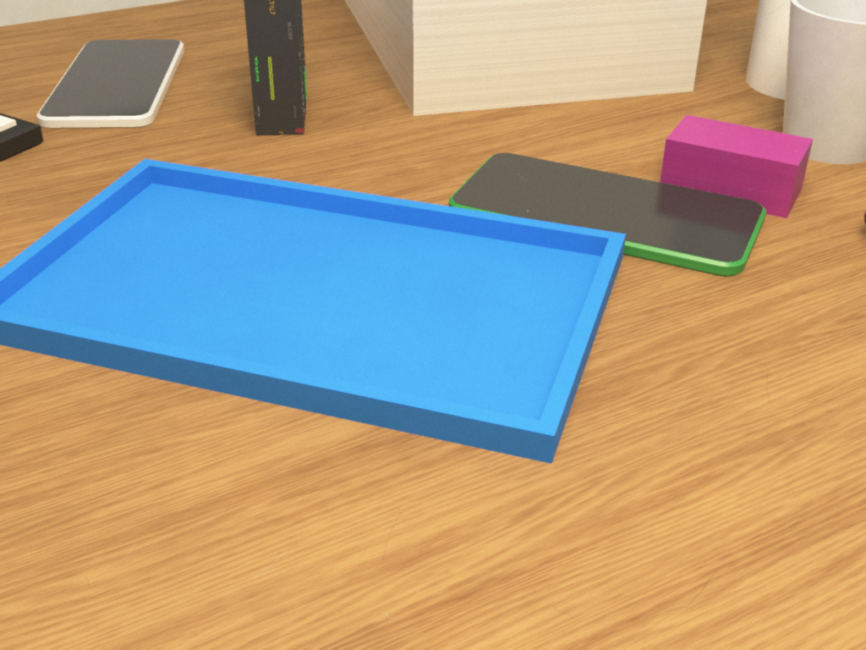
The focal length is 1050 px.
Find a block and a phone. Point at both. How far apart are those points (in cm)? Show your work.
Block: pixel (737, 162), depth ≈ 57.1 cm
Phone: pixel (621, 208), depth ≈ 56.4 cm
Offset in the image plane ≈ 7.0 cm
Depth offset = 57.1 - 56.4 = 0.7 cm
Distance = sqrt(offset in the image plane^2 + depth offset^2) = sqrt(7.0^2 + 0.7^2) = 7.0 cm
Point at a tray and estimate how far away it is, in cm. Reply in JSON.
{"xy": [323, 302], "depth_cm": 49.3}
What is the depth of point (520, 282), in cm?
51.0
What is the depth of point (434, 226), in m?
0.55
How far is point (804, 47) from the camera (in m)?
0.61
